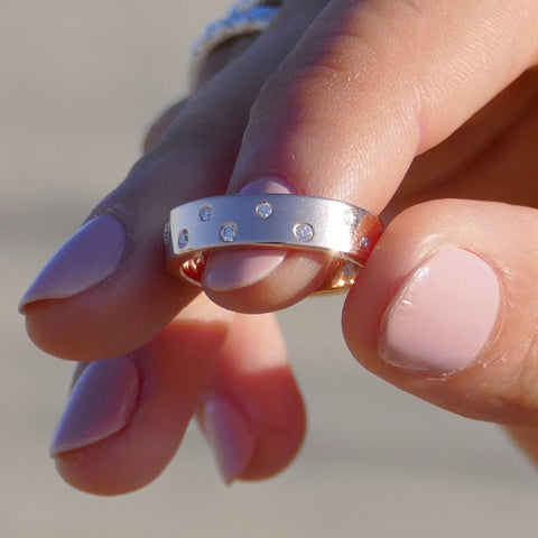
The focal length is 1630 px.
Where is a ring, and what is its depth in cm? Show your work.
Position in the image: (271, 232)
Edge pixels: (164, 232), (381, 232)
Apparent size = 381 − 164 = 217 px
Real size ≈ 2.1 cm
Distance = focal length × real size / apparent size = 1630 × 2.1 / 217 = 15.8 cm
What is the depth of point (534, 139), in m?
0.210
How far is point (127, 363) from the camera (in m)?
0.214
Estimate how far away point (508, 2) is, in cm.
18.3
